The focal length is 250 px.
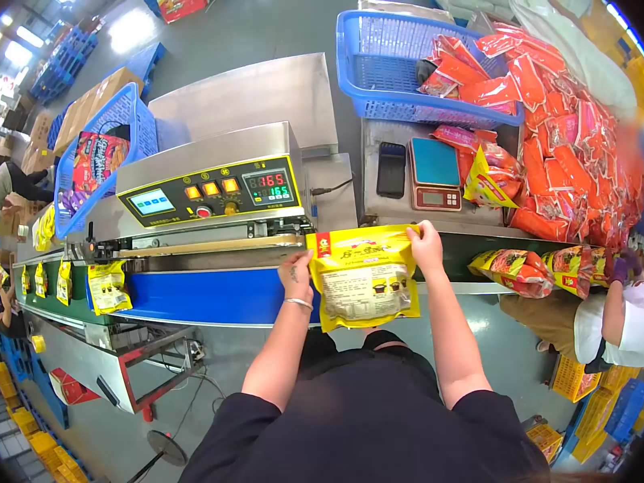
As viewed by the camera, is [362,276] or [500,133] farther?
[500,133]

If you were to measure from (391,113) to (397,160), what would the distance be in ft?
0.471

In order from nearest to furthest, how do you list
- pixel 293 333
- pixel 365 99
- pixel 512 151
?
pixel 293 333, pixel 365 99, pixel 512 151

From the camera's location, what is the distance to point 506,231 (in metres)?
0.636

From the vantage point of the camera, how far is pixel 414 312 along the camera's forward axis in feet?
1.647

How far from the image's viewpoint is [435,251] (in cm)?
44.8

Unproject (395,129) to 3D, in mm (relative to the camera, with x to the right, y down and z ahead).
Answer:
(240, -363, 721)

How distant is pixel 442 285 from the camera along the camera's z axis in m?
0.414

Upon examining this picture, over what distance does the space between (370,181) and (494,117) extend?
0.456 m

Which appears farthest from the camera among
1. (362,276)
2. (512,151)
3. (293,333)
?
(512,151)

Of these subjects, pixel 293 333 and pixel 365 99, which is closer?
pixel 293 333

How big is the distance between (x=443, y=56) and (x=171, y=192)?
867 millimetres

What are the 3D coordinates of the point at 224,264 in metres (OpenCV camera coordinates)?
(-0.318, 0.074, 0.765)

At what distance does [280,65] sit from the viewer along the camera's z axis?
669mm

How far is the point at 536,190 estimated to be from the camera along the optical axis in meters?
0.539

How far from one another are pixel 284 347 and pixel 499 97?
2.842ft

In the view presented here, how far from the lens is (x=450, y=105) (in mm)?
551

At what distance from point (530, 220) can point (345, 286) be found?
0.621m

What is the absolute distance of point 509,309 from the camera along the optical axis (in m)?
1.003

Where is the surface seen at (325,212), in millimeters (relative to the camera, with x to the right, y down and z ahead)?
(9, -86, 745)

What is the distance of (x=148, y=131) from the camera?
642 mm

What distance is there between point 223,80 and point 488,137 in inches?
36.19
